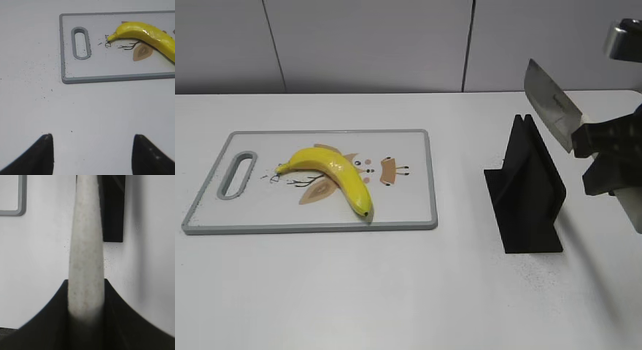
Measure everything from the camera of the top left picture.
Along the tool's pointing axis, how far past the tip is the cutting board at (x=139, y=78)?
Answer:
31 cm
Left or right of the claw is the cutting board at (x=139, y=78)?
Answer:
right
